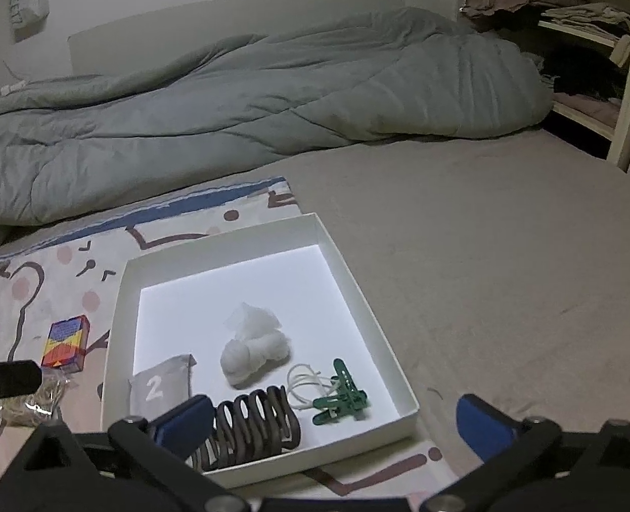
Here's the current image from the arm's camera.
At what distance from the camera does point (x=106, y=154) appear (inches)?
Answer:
27.9 in.
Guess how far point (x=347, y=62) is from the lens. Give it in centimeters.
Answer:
That's 91.1 cm.
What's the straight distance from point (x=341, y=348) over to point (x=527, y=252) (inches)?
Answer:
About 13.8 in.
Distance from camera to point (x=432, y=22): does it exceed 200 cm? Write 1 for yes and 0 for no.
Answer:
0
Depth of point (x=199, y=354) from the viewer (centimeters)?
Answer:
Looks like 38.9 cm.
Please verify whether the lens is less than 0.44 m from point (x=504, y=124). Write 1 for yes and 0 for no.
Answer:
0
